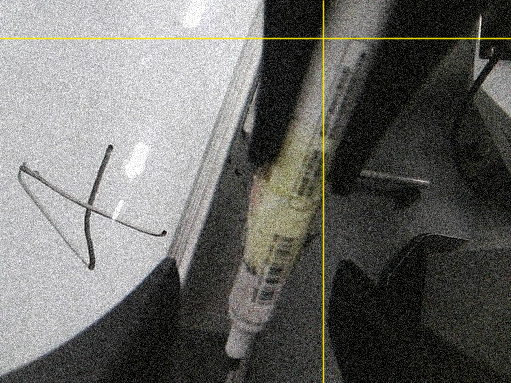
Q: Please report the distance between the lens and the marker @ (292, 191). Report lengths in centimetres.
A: From the lens, the marker @ (292, 191) is about 9.0 cm away.
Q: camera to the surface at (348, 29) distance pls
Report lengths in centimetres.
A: The camera depth at the surface at (348, 29) is 7.4 cm.
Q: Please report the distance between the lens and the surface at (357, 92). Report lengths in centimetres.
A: The camera is separated from the surface at (357, 92) by 7.9 cm.
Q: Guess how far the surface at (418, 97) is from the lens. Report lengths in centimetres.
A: In this image, the depth of the surface at (418, 97) is roughly 124.4 cm.
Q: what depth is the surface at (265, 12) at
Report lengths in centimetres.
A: The depth of the surface at (265, 12) is 7.8 cm.
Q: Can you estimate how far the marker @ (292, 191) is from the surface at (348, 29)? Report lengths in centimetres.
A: From the surface at (348, 29) to the marker @ (292, 191) it is 3.6 cm.
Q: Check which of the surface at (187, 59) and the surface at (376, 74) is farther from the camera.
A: Seen from the camera, of the surface at (187, 59) and the surface at (376, 74) the further one is the surface at (187, 59).
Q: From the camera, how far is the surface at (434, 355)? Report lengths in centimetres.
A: The estimated depth of the surface at (434, 355) from the camera is 7.1 cm.
